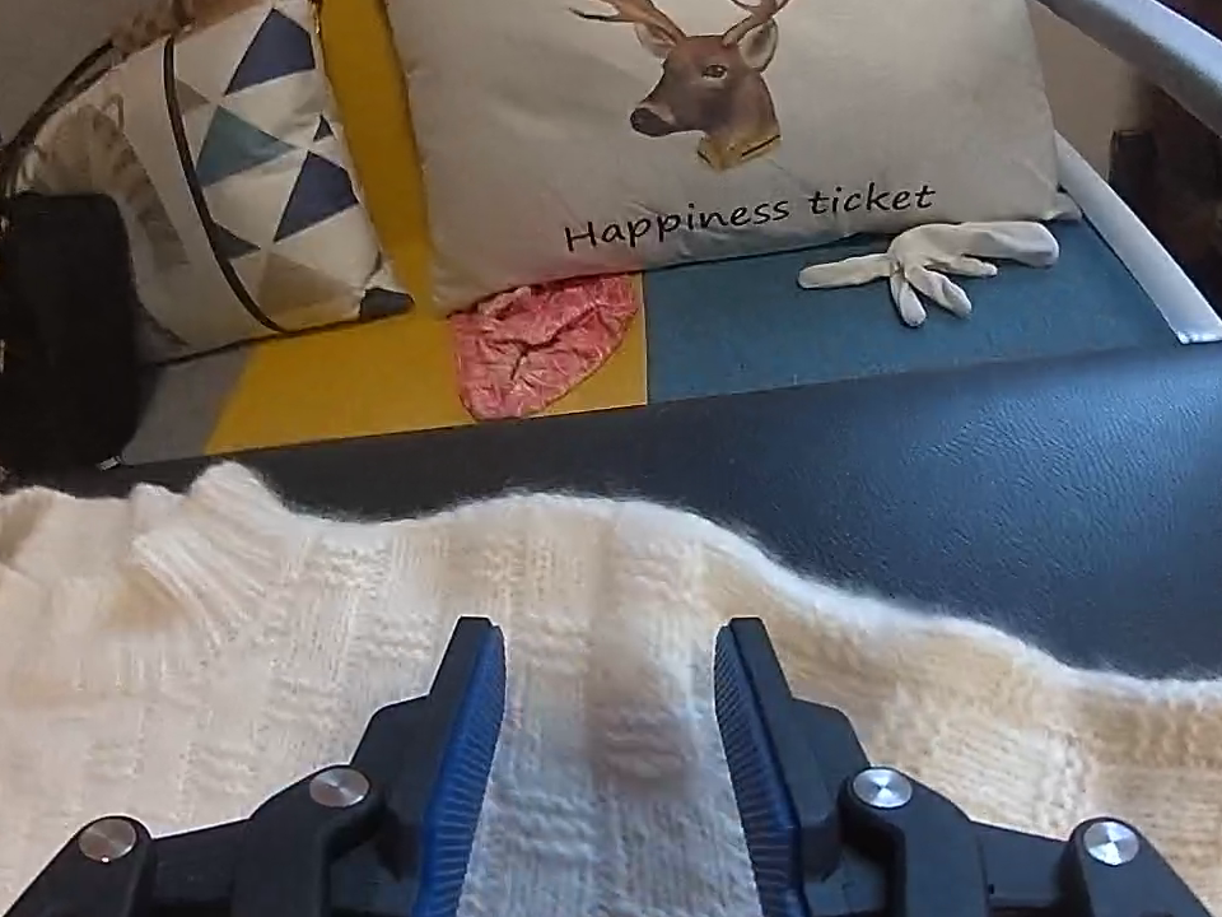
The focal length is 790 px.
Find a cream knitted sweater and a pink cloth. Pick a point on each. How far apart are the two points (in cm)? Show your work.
Cream knitted sweater: pixel (84, 656), depth ≈ 18.6 cm
Pink cloth: pixel (530, 347), depth ≈ 57.0 cm
Gap across the image ≈ 16.0 cm
Depth gap = 57.0 − 18.6 = 38.4 cm
Distance = √(gap across the image² + depth gap²) = √(16.0² + 38.4²) = 41.6 cm
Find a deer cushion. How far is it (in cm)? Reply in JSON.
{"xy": [721, 65], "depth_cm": 49.9}
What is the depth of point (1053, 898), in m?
0.06
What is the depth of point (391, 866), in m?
0.07
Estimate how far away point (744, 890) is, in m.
0.12
